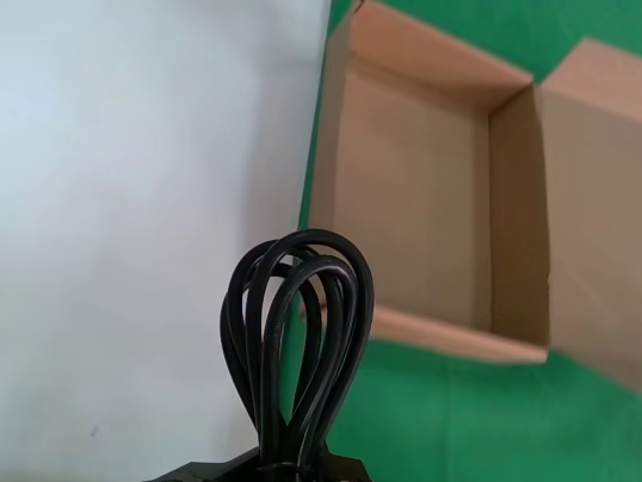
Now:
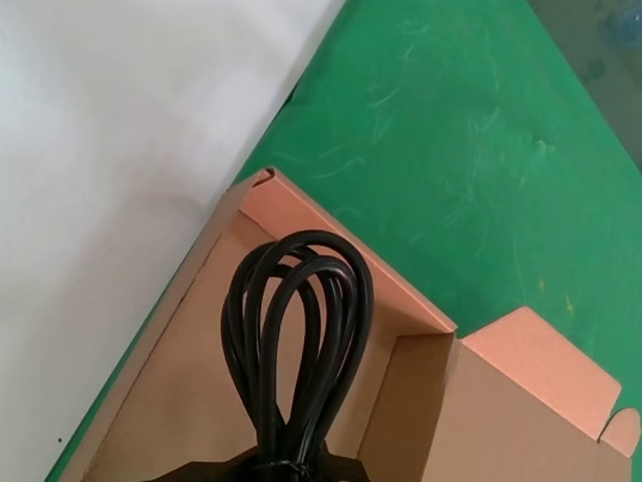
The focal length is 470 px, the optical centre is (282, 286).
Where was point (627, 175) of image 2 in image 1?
out of view
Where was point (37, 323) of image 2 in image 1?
[249, 162]
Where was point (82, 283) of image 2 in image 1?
[263, 131]
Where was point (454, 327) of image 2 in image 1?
[531, 77]
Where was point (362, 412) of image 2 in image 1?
[482, 175]
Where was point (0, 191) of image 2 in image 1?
[194, 86]
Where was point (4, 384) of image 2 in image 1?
[246, 202]
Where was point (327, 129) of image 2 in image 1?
out of view
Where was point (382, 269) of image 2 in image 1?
[461, 47]
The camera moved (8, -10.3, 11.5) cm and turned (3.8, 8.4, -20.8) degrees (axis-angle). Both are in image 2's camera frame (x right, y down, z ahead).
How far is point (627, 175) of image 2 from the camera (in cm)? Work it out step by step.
Same point in image 1: out of view, so can't triangulate
Estimated depth ≈ 63.2 cm
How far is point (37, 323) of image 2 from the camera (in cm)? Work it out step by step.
Same point in image 1: (249, 162)
Lens distortion: small
Without the rotation = (249, 162) rotated by (-3.8, -8.4, 20.8) degrees = (222, 177)
Parallax in x = 222 - 37 = 185 px
Pixels from centre = 222 - 282 = -60 px
Depth = (focal length * move right - pixels from centre * move ahead) / parallax = (470 * 8 - (-60) * 11.5) / 185 = (3760 - (-690)) / 185 = 4450 / 185 = 24.1 cm
